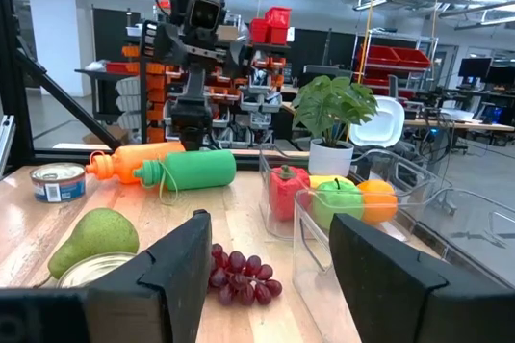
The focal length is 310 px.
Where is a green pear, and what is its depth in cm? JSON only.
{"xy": [104, 233], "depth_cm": 33.2}
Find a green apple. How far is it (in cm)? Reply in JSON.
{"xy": [337, 198], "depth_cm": 45.5}
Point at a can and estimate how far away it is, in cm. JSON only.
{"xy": [59, 178], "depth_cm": 52.0}
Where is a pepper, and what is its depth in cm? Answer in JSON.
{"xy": [290, 180], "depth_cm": 46.3}
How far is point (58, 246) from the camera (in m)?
0.411
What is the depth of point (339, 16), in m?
4.501
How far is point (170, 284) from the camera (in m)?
0.063
